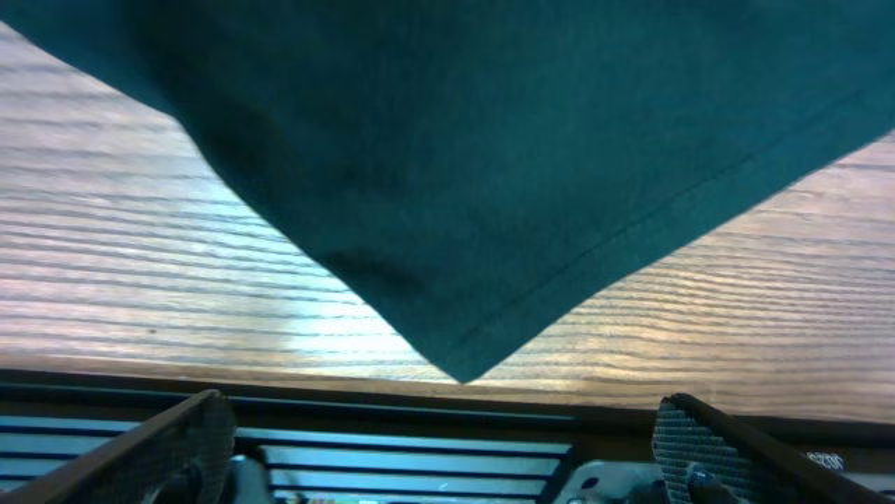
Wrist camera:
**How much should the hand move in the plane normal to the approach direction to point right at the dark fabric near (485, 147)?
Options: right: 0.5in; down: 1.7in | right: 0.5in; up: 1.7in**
right: 0.5in; up: 1.7in

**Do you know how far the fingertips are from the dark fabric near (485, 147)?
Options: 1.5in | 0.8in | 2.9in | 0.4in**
2.9in

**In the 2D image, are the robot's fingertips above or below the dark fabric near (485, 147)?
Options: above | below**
below

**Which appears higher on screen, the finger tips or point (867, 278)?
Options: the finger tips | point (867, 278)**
point (867, 278)

